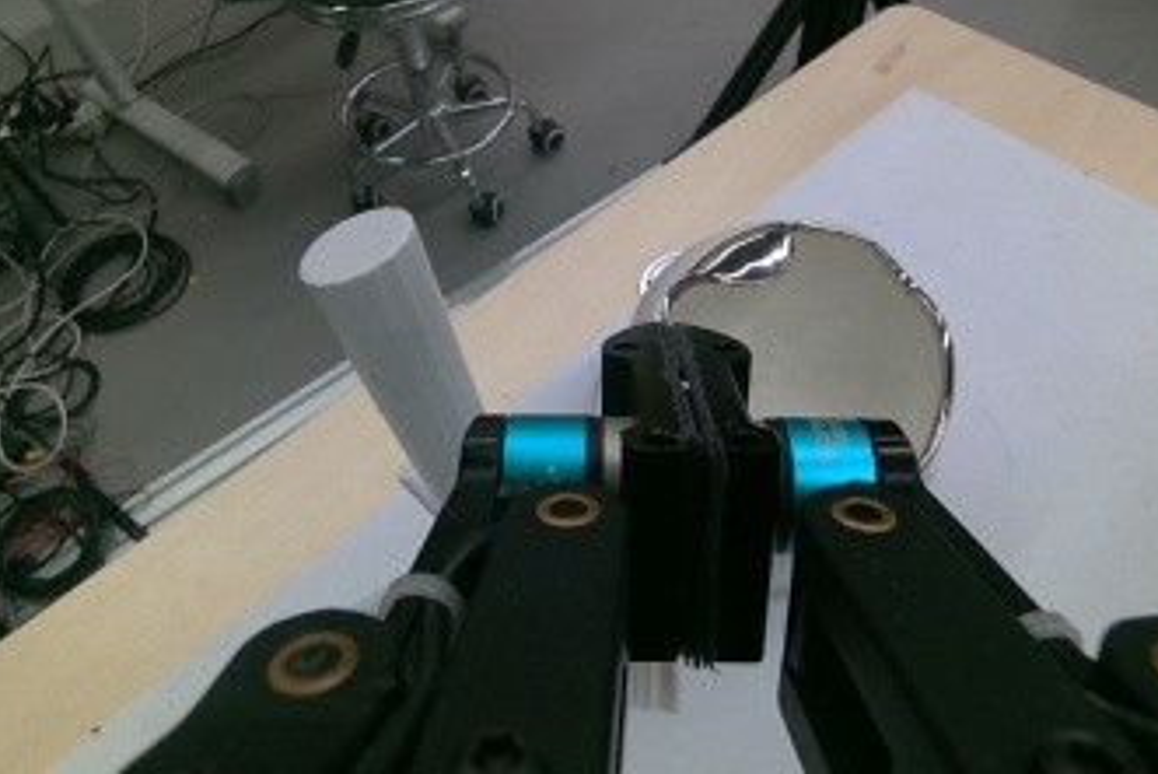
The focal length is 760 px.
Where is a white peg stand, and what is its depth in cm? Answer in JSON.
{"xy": [365, 264], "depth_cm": 11.6}
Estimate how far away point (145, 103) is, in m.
1.527
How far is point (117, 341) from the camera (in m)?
1.286
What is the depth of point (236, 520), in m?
0.394
